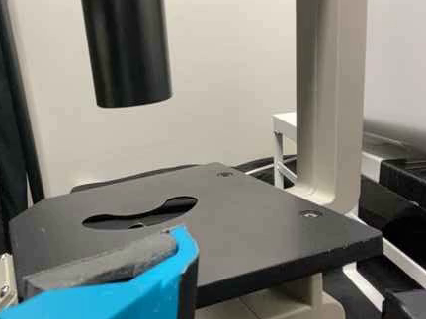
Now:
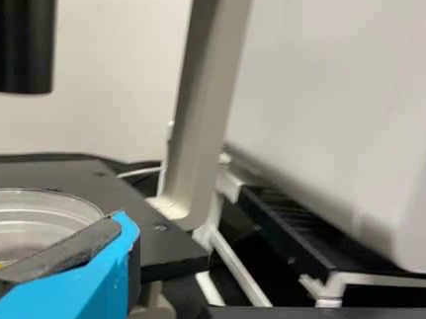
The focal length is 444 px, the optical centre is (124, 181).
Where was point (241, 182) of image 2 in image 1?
[380, 158]
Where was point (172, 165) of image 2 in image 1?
[303, 152]
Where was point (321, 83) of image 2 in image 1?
out of view
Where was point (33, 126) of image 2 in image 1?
[136, 149]
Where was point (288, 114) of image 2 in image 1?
out of view
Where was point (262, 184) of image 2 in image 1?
[406, 155]
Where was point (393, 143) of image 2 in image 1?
out of view
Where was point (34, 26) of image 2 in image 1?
[146, 33]
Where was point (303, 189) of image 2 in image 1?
out of view
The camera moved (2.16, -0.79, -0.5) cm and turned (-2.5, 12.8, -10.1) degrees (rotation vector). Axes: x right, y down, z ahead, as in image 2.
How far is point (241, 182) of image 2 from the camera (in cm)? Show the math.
In image 1: (380, 158)
Lens distortion: small
Corrected for the turn = (380, 158) rotated by (2.5, -12.8, 10.1) degrees = (263, 175)
Shift in x = 263 − 241 = 22 px
Pixels from centre = 263 − 124 = 139 px
Depth = (focal length × move right − pixels from centre × move ahead) ÷ shift = (444 × 2.16 − 139 × (-0.5)) ÷ 22 = (959.04 − (-69.5)) ÷ 22 = 1028.54 ÷ 22 = 46.8 cm
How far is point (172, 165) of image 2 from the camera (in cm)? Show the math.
In image 1: (303, 152)
Lens distortion: small
Corrected for the turn = (303, 152) rotated by (2.5, -12.8, 10.1) degrees = (200, 156)
Shift in x = 200 − 172 = 28 px
Pixels from centre = 200 − 124 = 76 px
Depth = (focal length × move right − pixels from centre × move ahead) ÷ shift = (444 × 2.16 − 76 × (-0.5)) ÷ 28 = (959.04 − (-38)) ÷ 28 = 997.04 ÷ 28 = 35.6 cm
